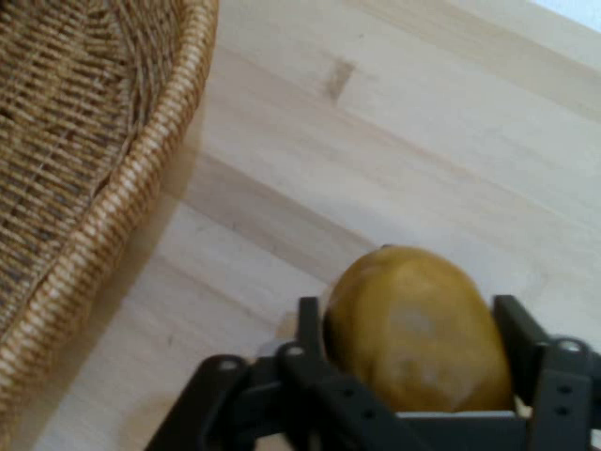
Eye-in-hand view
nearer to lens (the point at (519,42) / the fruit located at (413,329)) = the fruit located at (413,329)
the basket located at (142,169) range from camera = 161 mm
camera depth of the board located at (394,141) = 245 mm
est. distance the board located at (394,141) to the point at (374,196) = 27 mm
